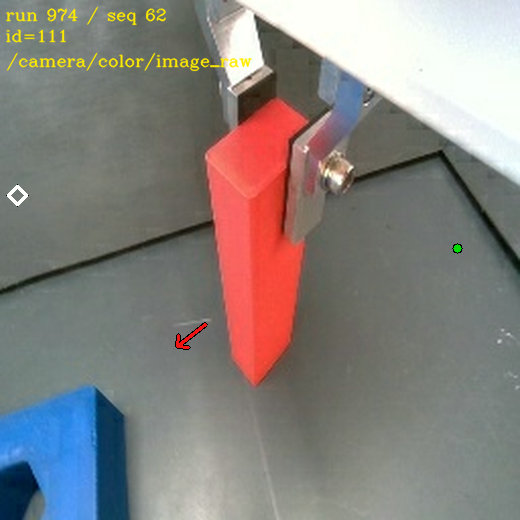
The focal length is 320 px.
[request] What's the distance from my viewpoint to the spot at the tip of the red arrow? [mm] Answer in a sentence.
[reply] The estimated depth of the spot at the tip of the red arrow from the camera is 248 millimeters.
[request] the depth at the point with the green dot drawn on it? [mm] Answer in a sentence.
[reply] The range from the camera to the point with the green dot drawn on it is 288 millimeters.
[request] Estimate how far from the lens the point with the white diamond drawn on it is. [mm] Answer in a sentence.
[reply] The camera's distance to the point with the white diamond drawn on it comes out to 254 millimeters.
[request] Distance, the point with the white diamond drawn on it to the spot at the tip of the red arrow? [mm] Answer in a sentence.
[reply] The distance of the point with the white diamond drawn on it from the spot at the tip of the red arrow is about 159 millimeters.
